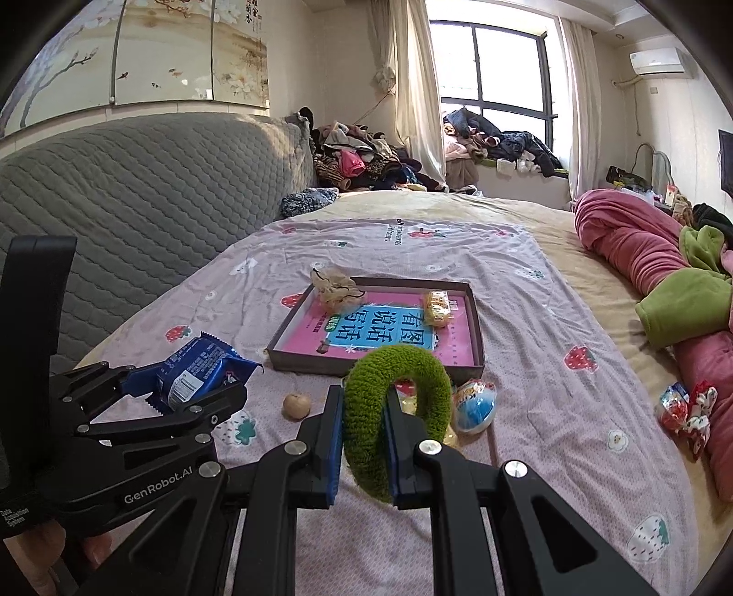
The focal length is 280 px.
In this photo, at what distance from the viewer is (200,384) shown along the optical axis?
0.471ft

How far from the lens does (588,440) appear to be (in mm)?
227

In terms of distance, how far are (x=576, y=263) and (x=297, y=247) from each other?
0.821 metres

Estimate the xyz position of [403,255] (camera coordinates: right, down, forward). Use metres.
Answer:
(0.097, -0.159, 0.667)

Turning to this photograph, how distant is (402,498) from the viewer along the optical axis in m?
0.061

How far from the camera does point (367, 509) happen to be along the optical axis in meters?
0.212

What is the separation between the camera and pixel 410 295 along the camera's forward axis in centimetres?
53.0

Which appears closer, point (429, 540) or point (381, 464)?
point (381, 464)

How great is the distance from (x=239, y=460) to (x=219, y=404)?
0.173 metres

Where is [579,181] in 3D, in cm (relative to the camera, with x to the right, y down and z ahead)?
(211.8, -136.3, 189.8)

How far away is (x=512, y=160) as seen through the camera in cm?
218.6

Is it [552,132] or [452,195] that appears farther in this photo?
[552,132]

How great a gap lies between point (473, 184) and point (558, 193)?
3.147 ft

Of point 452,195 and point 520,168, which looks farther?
point 520,168

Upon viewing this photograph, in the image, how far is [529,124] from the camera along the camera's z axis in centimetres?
231.0

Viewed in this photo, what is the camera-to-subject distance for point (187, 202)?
2.395 ft

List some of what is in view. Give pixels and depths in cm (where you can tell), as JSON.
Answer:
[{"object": "fuzzy green ring", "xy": [403, 404]}, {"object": "small brown ball", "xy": [297, 406], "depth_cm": 31.1}, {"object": "red-white wrapper", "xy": [681, 408]}]

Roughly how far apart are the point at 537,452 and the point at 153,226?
0.972m
